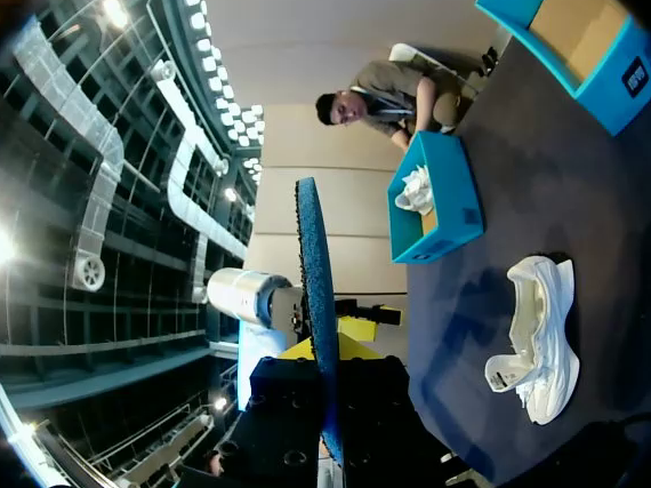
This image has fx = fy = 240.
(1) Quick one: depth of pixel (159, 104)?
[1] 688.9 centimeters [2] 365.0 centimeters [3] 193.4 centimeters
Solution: 2
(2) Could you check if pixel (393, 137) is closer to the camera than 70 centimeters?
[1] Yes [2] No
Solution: 2
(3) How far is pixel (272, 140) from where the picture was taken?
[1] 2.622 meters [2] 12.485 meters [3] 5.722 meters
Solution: 1
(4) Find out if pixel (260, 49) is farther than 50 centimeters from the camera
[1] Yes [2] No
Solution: 1
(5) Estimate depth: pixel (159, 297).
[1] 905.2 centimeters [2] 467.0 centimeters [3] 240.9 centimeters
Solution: 2
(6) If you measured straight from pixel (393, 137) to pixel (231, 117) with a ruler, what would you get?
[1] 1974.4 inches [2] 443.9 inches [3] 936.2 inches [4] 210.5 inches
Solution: 4
